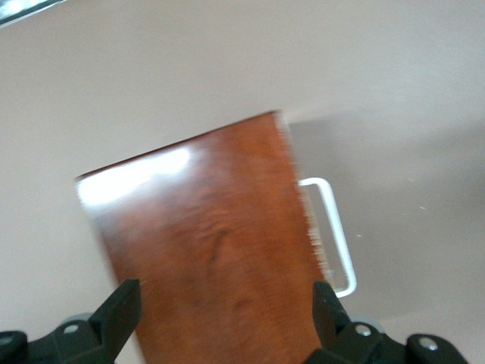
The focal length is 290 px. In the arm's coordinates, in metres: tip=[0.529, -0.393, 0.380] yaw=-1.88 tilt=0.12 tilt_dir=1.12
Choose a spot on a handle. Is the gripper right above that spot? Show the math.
Handle: pixel (327, 196)
Spot straight below the gripper: (253, 228)
Error right in the picture ≈ 0.118 m
Error up in the picture ≈ 0.011 m
Picture right, in the arm's axes = (cos(yaw), sin(yaw)) = (cos(-1.88), sin(-1.88)) = (-0.304, -0.953)
Picture up, in the arm's axes = (-sin(yaw), cos(yaw)) = (0.953, -0.304)
Move = error right × picture right + error up × picture up = 0.118 × (-0.304, -0.953) + 0.011 × (0.953, -0.304) = (-0.025, -0.116) m
New position = tip + move = (0.529, -0.393) + (-0.025, -0.116) = (0.504, -0.509) m
Distance to move = √((-0.025)² + (-0.116)²) = 0.119 m
Lined up (within 0.02 m)? 0.119 ≥ 0.02, so no
